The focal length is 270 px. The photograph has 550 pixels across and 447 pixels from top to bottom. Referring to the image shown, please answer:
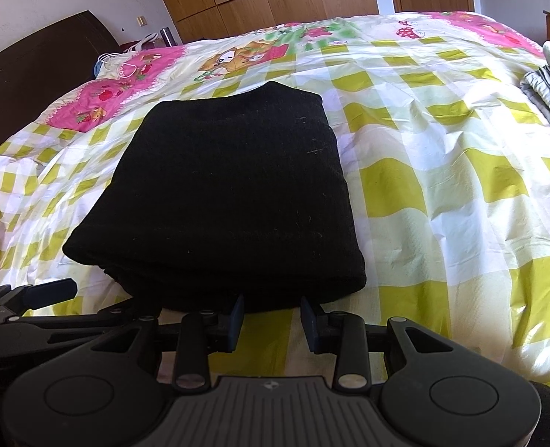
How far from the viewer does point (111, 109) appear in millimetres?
716

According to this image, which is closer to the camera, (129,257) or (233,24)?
(129,257)

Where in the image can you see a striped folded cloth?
(543,86)

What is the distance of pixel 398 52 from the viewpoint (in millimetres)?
409

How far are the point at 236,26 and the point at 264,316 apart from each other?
2434 mm

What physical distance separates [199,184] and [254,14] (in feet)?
7.58

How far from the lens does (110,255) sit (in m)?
0.15

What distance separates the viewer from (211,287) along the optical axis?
0.492 ft

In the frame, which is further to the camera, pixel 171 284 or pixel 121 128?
pixel 121 128

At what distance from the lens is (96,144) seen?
51.9 centimetres

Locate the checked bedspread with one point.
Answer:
(434,171)

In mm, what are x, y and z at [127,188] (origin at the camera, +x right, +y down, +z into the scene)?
(-123, -30, 206)

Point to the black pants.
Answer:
(224, 185)

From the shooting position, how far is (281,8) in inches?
67.42

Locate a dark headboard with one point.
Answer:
[28, 67]

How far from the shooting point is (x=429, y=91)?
28.5 cm

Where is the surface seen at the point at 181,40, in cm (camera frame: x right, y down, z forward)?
(-82.4, -165.2, 197.2)

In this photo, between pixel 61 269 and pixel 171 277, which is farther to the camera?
pixel 61 269

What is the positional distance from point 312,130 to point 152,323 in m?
0.20

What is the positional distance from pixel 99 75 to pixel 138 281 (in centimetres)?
136.2

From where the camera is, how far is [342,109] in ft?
0.96
